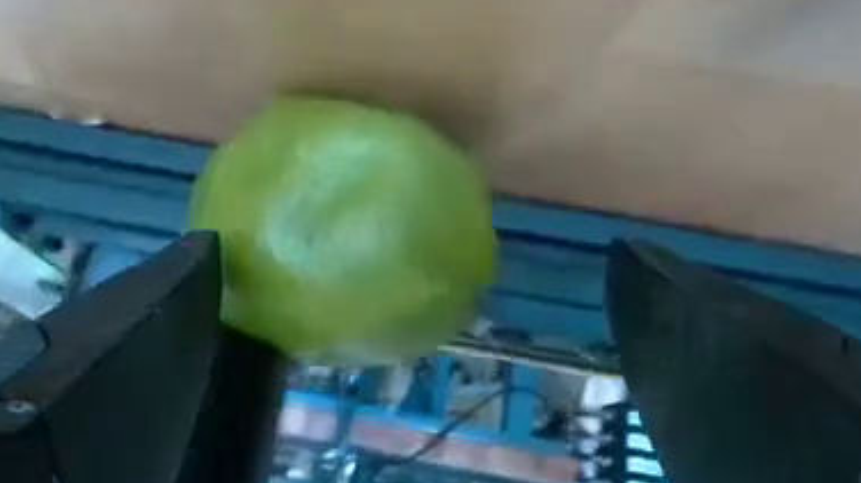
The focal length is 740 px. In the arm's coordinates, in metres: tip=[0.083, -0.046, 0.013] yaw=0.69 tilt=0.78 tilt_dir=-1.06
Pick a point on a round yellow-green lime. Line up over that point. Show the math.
Round yellow-green lime: pixel (346, 230)
Where the gripper would land: (424, 239)
Error right in the image ≈ -0.012 m
Error up in the image ≈ 0.000 m
Image right, in the arm's axes = (cos(yaw), sin(yaw)) = (cos(0.69), sin(0.69)) = (0.771, 0.637)
Image up, in the arm's axes = (-sin(yaw), cos(yaw)) = (-0.637, 0.771)
Move = error right * image right + error up * image up = -0.012 * (0.771, 0.637) + 0.000 * (-0.637, 0.771) = (-0.009, -0.008) m
New position = tip + move = (0.083, -0.046) + (-0.009, -0.008) = (0.074, -0.054) m
Length of the move = sqrt((-0.009)^2 + (-0.008)^2) = 0.012 m
Already lined up (within 0.02 m)? 0.012 < 0.02, so yes
